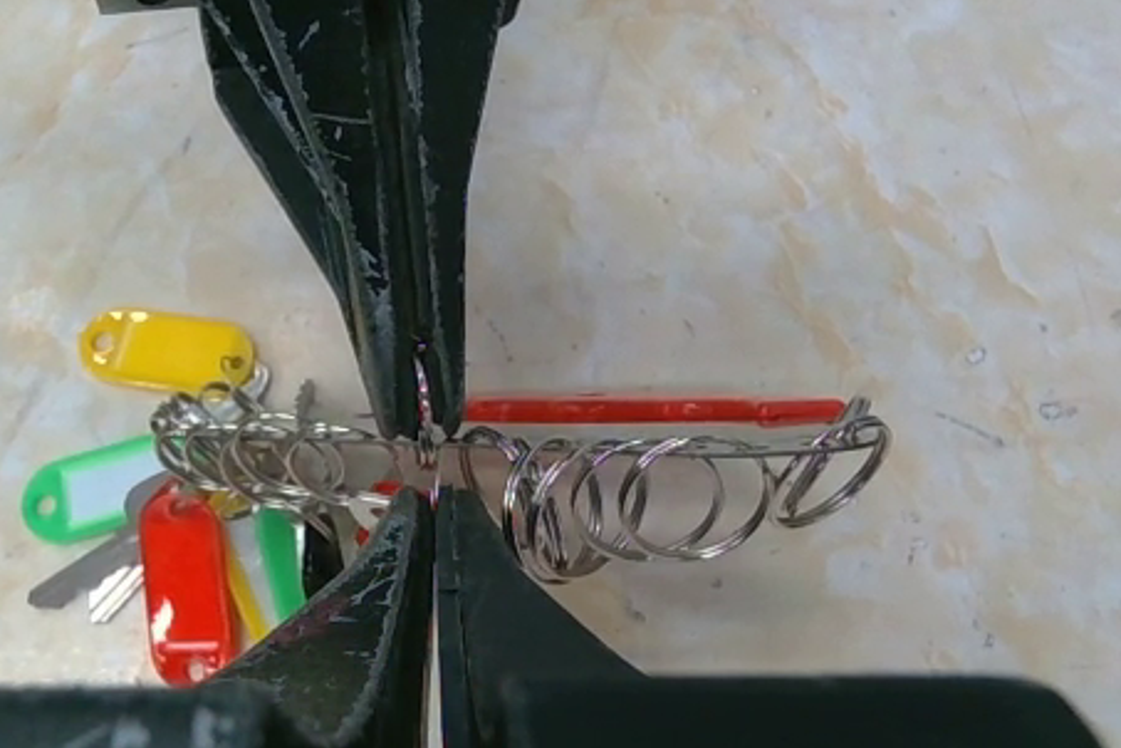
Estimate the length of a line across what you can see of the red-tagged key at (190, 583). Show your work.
True size ≈ 2.0 cm
Edge pixels: (145, 587), (227, 581)
Size in the image = sqrt((227 - 145)^2 + (587 - 581)^2) = 82 px
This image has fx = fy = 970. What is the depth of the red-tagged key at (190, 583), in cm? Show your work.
Distance from the camera = focal length * true size / size in the image = 970 * 2.0 / 82 = 23.7 cm
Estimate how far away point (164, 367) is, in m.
0.259
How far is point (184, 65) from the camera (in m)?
0.298
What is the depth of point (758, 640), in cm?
24.1
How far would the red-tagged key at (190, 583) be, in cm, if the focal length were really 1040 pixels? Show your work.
Distance from the camera = focal length * true size / size in the image = 1040 * 2.0 / 82 = 25.4 cm
